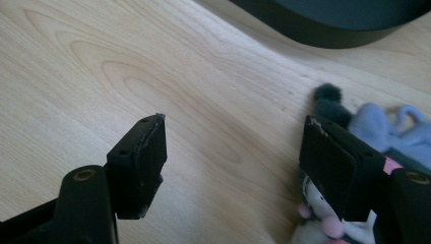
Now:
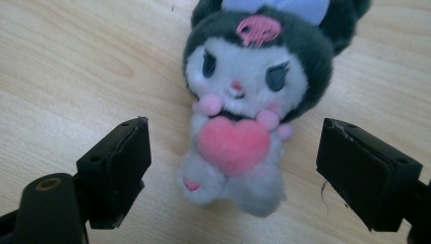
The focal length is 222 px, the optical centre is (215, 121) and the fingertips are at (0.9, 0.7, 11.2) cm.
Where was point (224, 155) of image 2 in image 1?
out of view
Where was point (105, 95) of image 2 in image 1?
[211, 174]
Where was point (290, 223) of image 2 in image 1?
out of view
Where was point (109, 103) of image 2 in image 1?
[213, 182]
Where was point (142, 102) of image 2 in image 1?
[244, 186]
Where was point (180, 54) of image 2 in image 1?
[284, 149]
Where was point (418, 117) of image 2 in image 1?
out of view
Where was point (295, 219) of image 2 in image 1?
out of view
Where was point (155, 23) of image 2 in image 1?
[265, 119]
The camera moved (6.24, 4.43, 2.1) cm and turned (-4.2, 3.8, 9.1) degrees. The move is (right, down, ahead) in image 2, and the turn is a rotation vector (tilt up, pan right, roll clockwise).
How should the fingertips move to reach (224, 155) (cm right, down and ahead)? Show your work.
Same point in image 1: out of view, so can't triangulate
Depth ≈ 9.5 cm
Right of the camera = (x - centre x) * depth / focal length = (224 - 215) * 9.5 / 222 = 0.4 cm
Down from the camera = (y - centre y) * depth / focal length = (155 - 121) * 9.5 / 222 = 1.5 cm
From the fingertips = (right, down, depth) - fingertips = (0.4, 1.5, 9.5) - (0.9, 0.7, 11.2) = (-0.5, 0.8, -1.7) cm
Between the fingers? yes
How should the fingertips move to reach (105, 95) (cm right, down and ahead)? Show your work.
Same point in image 1: (211, 174)
Lens distortion: small
With the camera's turn undone = (211, 174) rotated by (4.2, -3.8, -9.1) degrees = (204, 158)
Disparity in x = 204 - 105 = 99 px
Pixels from centre = 204 - 215 = -11 px
Depth = (focal length * move right - pixels from centre * move ahead) / disparity = (222 * 6.24 - (-11) * 2.1) / 99 = (1385.28 - (-23.1)) / 99 = 1408.38 / 99 = 14.2 cm
Right of the camera = (x - centre x) * depth / focal length = (105 - 215) * 14.2 / 222 = -7.0 cm
Down from the camera = (y - centre y) * depth / focal length = (95 - 121) * 14.2 / 222 = -1.7 cm
From the fingertips = (right, down, depth) - fingertips = (-7.0, -1.7, 14.2) - (0.9, 0.7, 11.2) = (-7.9, -2.4, 3.0) cm
Between the fingers? no
